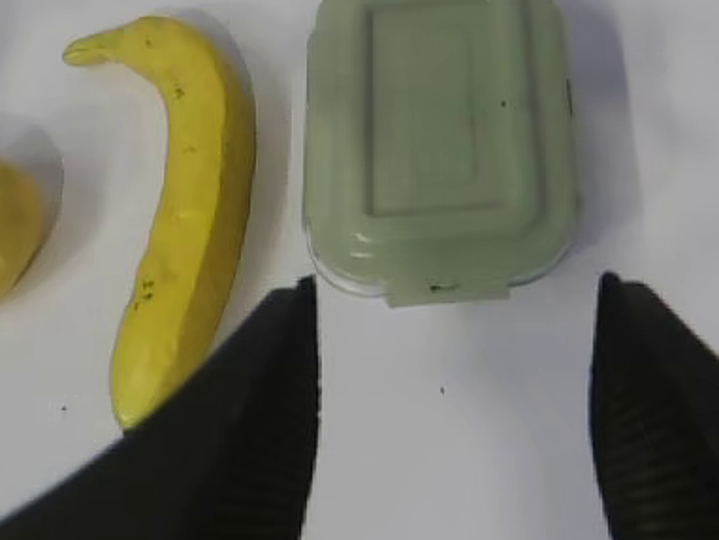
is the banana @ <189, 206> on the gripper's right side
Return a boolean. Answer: false
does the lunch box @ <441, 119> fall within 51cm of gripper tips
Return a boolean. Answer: true
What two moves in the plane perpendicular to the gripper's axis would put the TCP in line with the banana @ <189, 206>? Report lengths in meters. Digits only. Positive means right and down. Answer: -0.103, 0.105
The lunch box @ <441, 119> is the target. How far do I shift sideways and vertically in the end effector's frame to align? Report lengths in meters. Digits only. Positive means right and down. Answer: 0.001, 0.064
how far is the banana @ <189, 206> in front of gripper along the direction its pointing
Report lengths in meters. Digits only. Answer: 0.239
